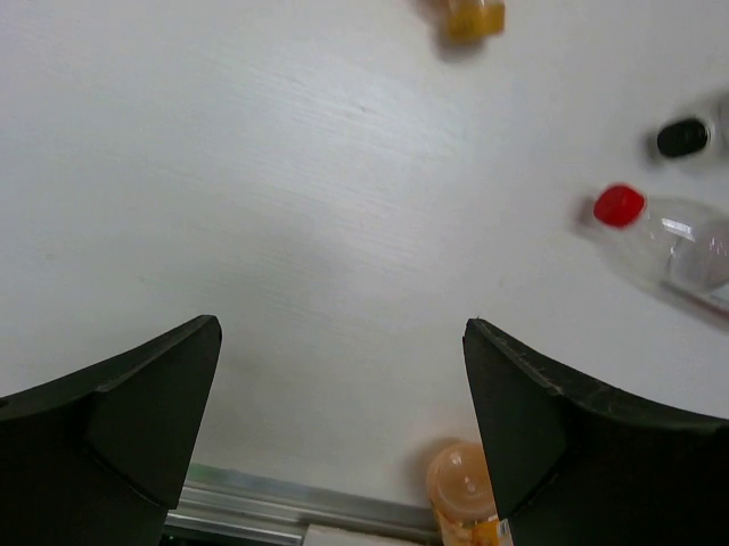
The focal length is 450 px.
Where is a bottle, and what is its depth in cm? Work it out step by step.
Position in the image: (672, 241)
Edge pixels: (652, 280), (683, 199)
Size in pixels = sqrt((683 - 652)^2 + (280 - 199)^2) = 87 px
Physical size: about 7.2 cm
Depth = focal length * physical size / size in pixels = 450 * 7.2 / 87 = 37.2 cm
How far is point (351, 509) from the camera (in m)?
0.363
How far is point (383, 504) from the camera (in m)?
0.366
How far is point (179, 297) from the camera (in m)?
0.321
